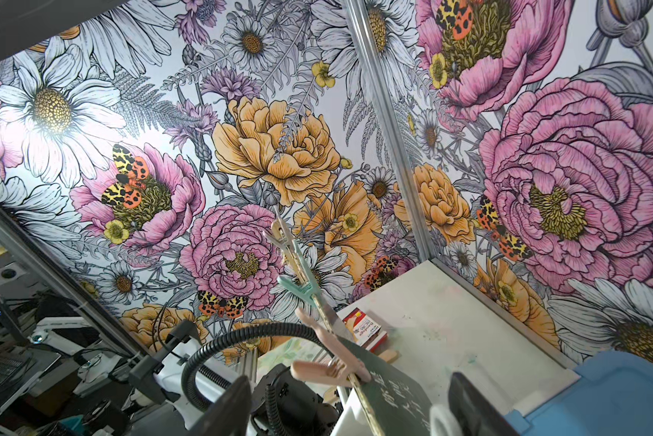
The planar move that aligns the end effector with the blue-lidded box seen at (629, 410) is 0.323 metres right and 0.206 metres down.
The blue-lidded box seen at (629, 410) appears at a camera distance of 0.292 metres.
